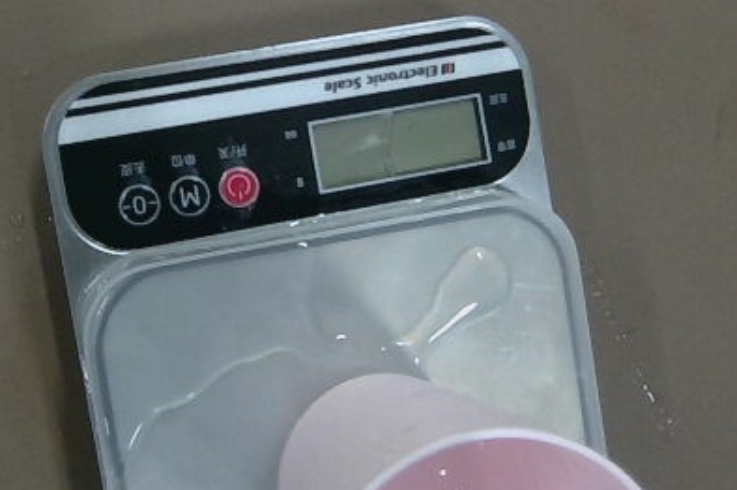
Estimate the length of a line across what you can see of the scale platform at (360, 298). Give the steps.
Physical span: about 14.3 cm
Opposite edges: (78, 350), (577, 259)
Span in the image = sqrt((577 - 78)^2 + (350 - 259)^2) = 507 px
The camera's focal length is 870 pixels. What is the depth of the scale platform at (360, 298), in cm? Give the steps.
Depth = focal length * physical span / span in the image = 870 * 14.3 / 507 = 24.5 cm
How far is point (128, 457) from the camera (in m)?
0.23
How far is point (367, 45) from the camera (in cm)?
25.8
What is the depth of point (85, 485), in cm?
26.7
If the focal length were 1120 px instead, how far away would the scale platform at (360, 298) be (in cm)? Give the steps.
Depth = focal length * physical span / span in the image = 1120 * 14.3 / 507 = 31.6 cm
